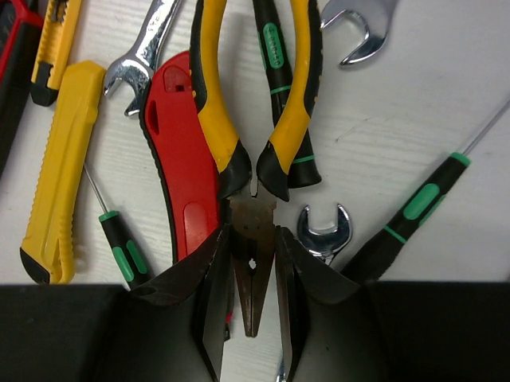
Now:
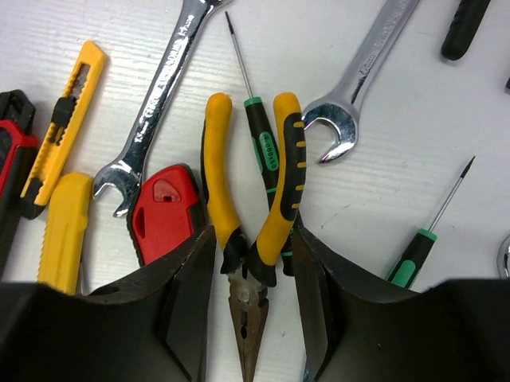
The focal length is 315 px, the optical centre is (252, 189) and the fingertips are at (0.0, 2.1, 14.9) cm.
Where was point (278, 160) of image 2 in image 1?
[284, 55]
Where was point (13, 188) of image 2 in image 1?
[15, 68]
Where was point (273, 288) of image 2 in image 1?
[286, 203]
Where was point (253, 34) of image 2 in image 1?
out of view
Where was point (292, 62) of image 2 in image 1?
out of view
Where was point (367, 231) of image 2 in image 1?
[389, 150]
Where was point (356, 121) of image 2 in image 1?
[388, 18]
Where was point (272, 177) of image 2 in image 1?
[276, 76]
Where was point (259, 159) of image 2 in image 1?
[263, 56]
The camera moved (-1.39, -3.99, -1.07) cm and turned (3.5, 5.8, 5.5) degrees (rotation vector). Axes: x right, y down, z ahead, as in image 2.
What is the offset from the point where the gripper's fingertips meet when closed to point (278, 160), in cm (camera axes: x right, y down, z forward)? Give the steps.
In image 1: (284, 55)
Lens distortion: small
Without the rotation = (284, 55) rotated by (-3.5, -5.8, -5.5) degrees = (240, 77)
Disparity in y = 77 - 160 = -83 px
Pixels from centre = 77 - 189 = -112 px
Depth = (focal length * move down - pixels from centre * move ahead) / disparity = (315 * (-3.99) - (-112) * (-1.07)) / (-83) = (-1256.85 - 119.84) / (-83) = -1376.69 / (-83) = 16.6 cm
Right of the camera = (x - centre x) * depth / focal length = (278 - 252) * 16.6 / 315 = 1.4 cm
Down from the camera = (y - centre y) * depth / focal length = (160 - 189) * 16.6 / 315 = -1.5 cm
From the fingertips = (right, down, depth) - fingertips = (1.4, -1.5, 16.6) - (0.0, 2.1, 14.9) = (1.4, -3.6, 1.7) cm
Between the fingers? no
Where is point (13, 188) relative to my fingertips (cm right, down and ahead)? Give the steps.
In image 1: (15, 68)
Lens distortion: small
Without the rotation = (15, 68) rotated by (-3.5, -5.8, -5.5) degrees = (-44, 106)
Disparity in y = 106 - 188 = -82 px
Pixels from centre = 106 - 189 = -83 px
Depth = (focal length * move down - pixels from centre * move ahead) / disparity = (315 * (-3.99) - (-83) * (-1.07)) / (-82) = (-1256.85 - 88.81) / (-82) = -1345.66 / (-82) = 16.4 cm
Right of the camera ≈ -12.6 cm
Down from the camera ≈ -0.1 cm
From the fingertips = (right, down, depth) - fingertips = (-12.6, -0.1, 16.4) - (0.0, 2.1, 14.9) = (-12.6, -2.2, 1.5) cm
Between the fingers? no
